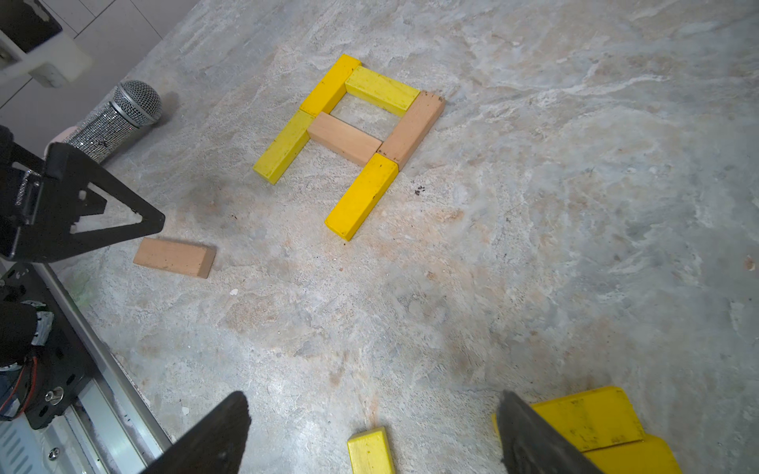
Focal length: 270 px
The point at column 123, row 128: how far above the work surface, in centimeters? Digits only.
2.8
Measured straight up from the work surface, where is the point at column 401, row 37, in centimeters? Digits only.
0.0
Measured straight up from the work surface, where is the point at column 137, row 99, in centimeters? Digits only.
4.0
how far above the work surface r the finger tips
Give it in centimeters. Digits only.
14.3
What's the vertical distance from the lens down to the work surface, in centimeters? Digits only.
24.8
